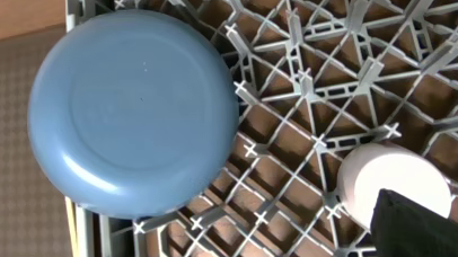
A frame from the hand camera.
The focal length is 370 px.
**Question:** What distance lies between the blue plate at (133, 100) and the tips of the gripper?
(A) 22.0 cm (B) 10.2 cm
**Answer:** (A) 22.0 cm

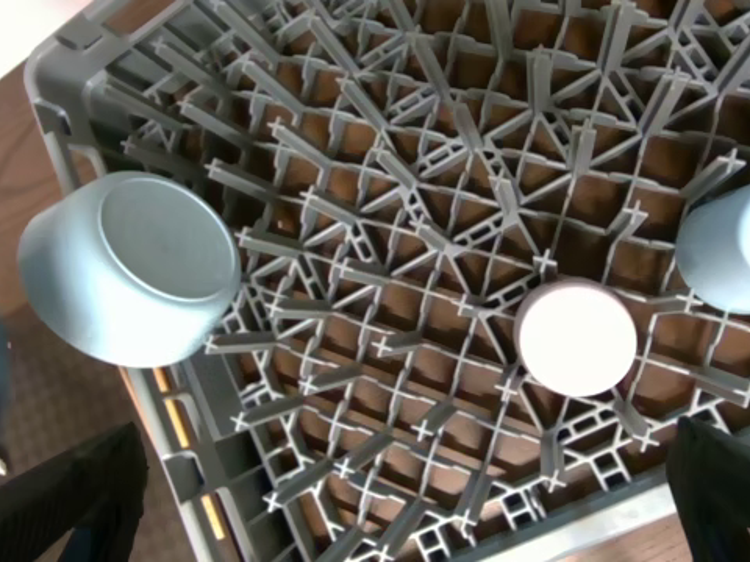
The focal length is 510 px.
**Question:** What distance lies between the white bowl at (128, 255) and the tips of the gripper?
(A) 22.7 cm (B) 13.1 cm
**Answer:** (A) 22.7 cm

